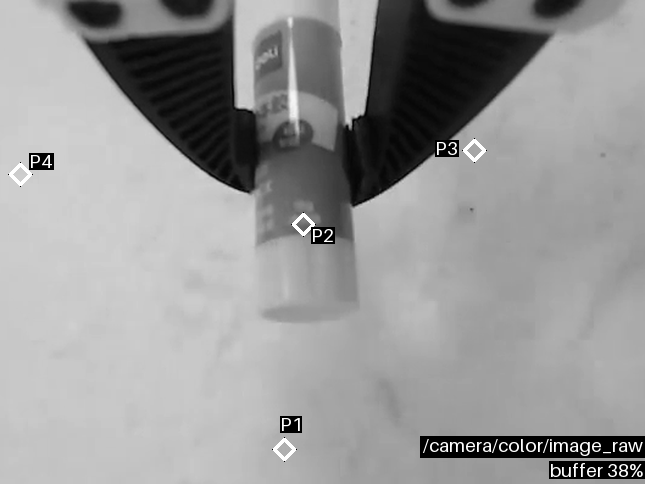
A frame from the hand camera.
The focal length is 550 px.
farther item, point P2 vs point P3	point P3
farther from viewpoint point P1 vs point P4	point P4
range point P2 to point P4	14 centimeters
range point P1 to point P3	11 centimeters
